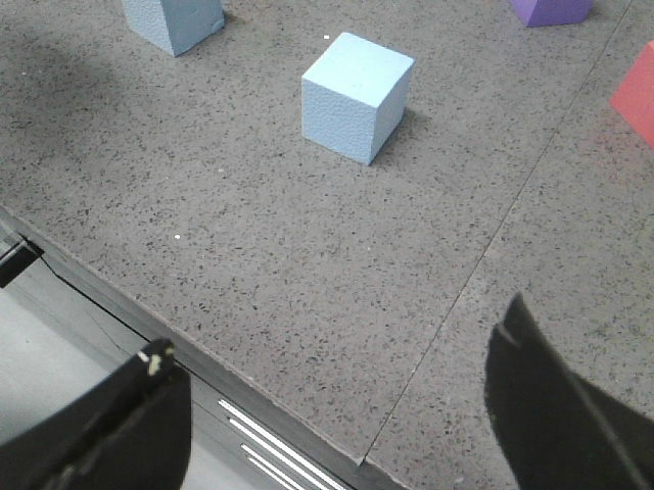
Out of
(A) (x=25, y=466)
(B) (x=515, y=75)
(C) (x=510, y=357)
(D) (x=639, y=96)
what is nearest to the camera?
(A) (x=25, y=466)

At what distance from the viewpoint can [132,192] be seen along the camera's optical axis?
35.9 centimetres

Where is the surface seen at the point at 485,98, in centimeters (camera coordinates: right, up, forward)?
(13.7, 11.4, 42.8)

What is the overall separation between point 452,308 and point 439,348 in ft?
0.094

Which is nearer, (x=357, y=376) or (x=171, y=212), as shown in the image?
(x=357, y=376)

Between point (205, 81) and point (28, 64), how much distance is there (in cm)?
15.0

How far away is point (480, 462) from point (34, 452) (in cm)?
25.4

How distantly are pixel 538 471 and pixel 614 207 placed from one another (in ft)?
1.095

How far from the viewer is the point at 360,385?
29.1 cm

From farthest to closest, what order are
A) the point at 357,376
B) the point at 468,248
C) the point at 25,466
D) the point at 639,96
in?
the point at 639,96 → the point at 468,248 → the point at 357,376 → the point at 25,466

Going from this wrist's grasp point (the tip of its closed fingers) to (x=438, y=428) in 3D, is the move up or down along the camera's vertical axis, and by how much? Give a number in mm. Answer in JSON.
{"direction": "down", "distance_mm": 76}

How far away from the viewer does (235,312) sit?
0.313 m

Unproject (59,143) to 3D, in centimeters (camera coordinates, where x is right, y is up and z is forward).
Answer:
(-19.8, 6.8, 38.1)

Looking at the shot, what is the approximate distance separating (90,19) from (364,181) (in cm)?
30.2

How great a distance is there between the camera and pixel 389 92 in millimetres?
344

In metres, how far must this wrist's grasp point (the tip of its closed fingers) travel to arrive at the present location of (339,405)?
0.181

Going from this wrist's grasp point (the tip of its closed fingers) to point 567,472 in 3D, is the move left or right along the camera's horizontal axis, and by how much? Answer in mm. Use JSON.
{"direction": "right", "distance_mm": 36}

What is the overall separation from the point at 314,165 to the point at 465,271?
13.5 cm

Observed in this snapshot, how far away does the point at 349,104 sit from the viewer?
1.128 feet

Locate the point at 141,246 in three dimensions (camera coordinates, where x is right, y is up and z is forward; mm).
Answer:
(-121, -9, 336)

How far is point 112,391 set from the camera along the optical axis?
0.290 feet

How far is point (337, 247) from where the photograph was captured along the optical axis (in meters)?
0.342

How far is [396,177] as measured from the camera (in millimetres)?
378

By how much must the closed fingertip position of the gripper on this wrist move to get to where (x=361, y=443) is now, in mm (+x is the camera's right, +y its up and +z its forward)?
(17, -82, 158)

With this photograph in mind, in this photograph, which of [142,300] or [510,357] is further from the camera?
[142,300]

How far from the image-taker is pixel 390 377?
0.967 feet

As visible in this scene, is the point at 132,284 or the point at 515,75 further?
the point at 515,75
